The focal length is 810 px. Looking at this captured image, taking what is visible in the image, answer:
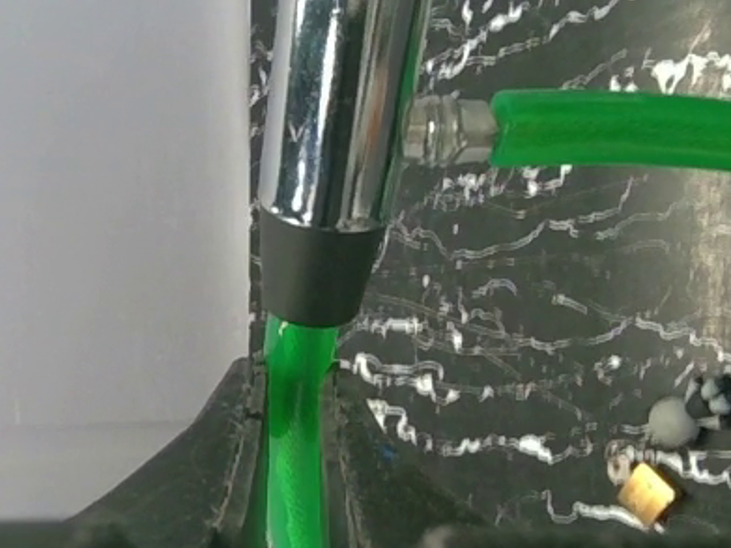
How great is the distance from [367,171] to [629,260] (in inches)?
16.70

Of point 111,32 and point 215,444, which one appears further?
point 111,32

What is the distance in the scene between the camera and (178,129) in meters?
0.81

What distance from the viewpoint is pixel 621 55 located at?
517mm

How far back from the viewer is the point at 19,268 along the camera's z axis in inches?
27.54

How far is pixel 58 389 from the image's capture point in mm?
716

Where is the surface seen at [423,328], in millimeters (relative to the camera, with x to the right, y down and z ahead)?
(43, 42, 635)

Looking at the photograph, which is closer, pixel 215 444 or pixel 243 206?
pixel 215 444

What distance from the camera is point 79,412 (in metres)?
0.73

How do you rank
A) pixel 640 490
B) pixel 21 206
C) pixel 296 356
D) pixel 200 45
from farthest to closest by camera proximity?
pixel 200 45
pixel 21 206
pixel 640 490
pixel 296 356

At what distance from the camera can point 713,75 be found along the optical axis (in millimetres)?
472

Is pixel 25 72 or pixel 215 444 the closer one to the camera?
pixel 215 444

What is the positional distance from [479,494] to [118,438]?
0.36 meters

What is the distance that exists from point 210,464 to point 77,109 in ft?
2.36

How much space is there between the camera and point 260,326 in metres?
0.82

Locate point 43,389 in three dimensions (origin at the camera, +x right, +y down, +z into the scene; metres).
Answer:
(-0.291, 0.105, 0.707)

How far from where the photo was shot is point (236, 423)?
10.8 centimetres

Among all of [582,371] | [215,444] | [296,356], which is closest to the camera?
[215,444]

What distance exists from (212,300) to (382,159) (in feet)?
2.42

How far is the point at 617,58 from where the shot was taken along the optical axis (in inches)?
20.40

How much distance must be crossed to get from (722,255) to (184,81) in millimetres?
558

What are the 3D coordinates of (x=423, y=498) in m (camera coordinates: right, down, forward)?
(0.006, 0.024, 0.087)

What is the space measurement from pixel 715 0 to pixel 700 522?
0.29 metres
